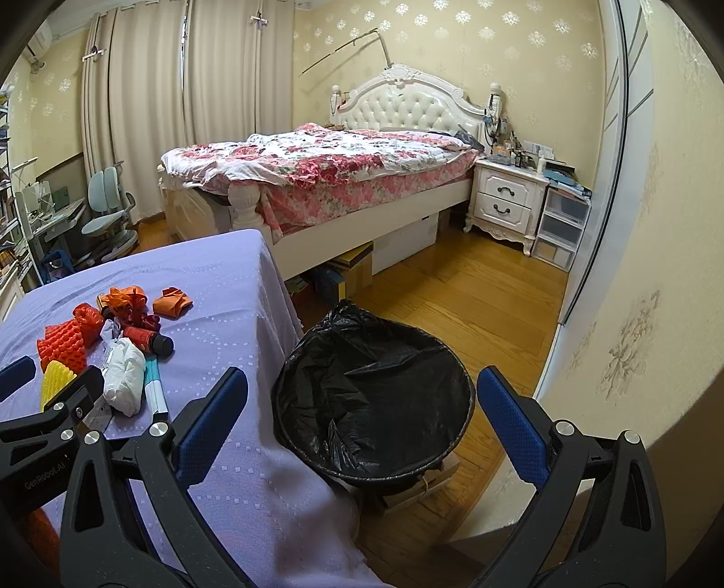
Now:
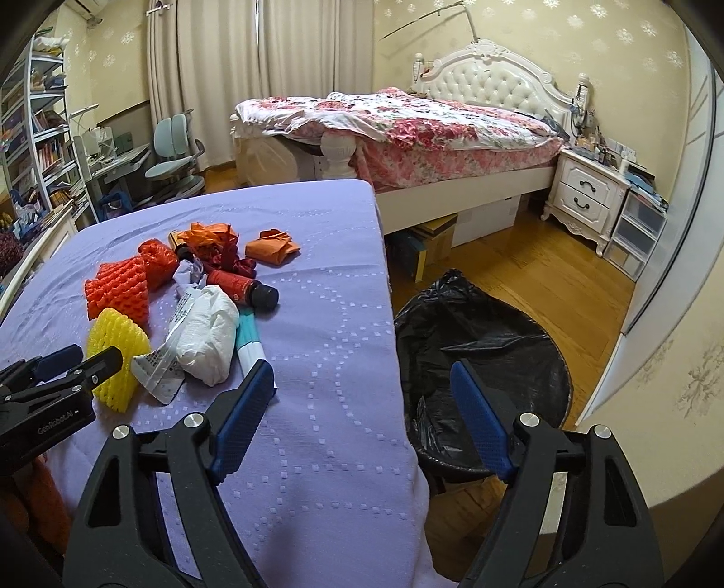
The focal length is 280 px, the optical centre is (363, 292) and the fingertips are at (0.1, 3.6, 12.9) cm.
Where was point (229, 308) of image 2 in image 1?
[136, 356]
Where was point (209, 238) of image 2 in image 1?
[124, 300]
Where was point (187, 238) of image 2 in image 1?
[108, 300]
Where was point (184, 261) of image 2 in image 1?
[108, 321]
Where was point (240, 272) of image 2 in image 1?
[146, 326]
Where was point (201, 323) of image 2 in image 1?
[117, 368]
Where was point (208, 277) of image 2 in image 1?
[124, 332]
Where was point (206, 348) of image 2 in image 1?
[122, 387]
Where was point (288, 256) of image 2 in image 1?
[183, 309]
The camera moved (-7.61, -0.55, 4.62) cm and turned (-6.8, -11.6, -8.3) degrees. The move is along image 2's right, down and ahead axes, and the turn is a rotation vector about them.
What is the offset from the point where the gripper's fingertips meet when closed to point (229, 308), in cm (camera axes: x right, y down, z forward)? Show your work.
In image 1: (136, 356)
Lens distortion: too large to triangulate
Depth ≈ 18.1 cm
Right of the camera ≈ -9.5 cm
Down from the camera ≈ 1.1 cm
Offset = (right, down, depth) - fingertips = (-9.5, 1.1, 18.1) - (0.1, 3.6, 12.9) = (-9.6, -2.5, 5.2) cm
Between the fingers? no
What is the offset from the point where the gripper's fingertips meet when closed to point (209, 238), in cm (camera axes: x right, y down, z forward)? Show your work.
In image 1: (124, 300)
Lens distortion: too large to triangulate
Depth ≈ 26.1 cm
Right of the camera ≈ -16.3 cm
Down from the camera ≈ -5.7 cm
Offset = (right, down, depth) - fingertips = (-16.3, -5.7, 26.1) - (0.1, 3.6, 12.9) = (-16.4, -9.3, 13.2) cm
Between the fingers? no
